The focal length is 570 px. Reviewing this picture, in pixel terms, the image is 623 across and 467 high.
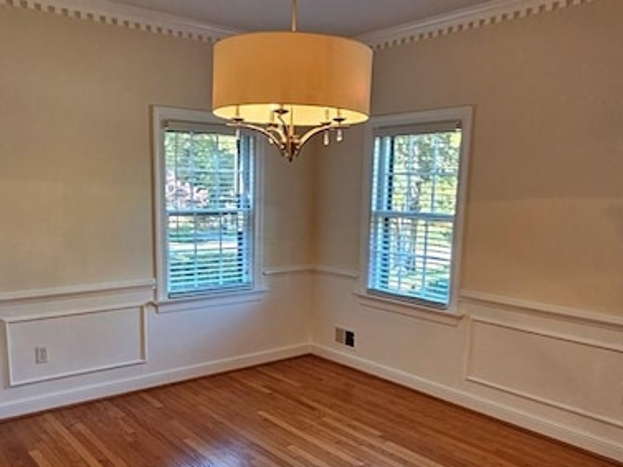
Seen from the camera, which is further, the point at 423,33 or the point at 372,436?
the point at 423,33

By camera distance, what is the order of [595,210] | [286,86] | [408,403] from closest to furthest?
[286,86]
[595,210]
[408,403]

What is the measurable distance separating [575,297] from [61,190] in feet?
10.4

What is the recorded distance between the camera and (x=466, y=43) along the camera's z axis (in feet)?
12.5

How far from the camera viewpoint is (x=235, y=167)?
14.5 feet

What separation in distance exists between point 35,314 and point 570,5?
11.9 ft

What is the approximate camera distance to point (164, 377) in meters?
4.13

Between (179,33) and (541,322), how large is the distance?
9.98 ft

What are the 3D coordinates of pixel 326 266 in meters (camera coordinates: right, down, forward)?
(0.12, 0.29, 4.83)

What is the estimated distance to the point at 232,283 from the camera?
447 centimetres

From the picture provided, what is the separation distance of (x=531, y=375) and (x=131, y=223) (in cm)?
279

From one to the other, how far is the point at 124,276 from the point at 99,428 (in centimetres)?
104

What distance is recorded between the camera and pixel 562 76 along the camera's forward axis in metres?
3.34

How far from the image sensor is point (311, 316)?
197 inches

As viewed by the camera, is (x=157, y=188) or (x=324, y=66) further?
(x=157, y=188)

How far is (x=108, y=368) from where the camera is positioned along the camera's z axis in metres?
3.86

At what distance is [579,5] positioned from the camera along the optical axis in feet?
10.7

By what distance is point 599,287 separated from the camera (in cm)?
319

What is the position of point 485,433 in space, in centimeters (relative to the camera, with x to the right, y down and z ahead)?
(107, 124, 344)

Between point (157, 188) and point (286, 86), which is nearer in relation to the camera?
point (286, 86)

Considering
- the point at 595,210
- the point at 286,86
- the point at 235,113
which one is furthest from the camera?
the point at 595,210

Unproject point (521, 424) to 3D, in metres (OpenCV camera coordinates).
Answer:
(1.32, 1.22, 3.53)

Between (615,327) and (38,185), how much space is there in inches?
136
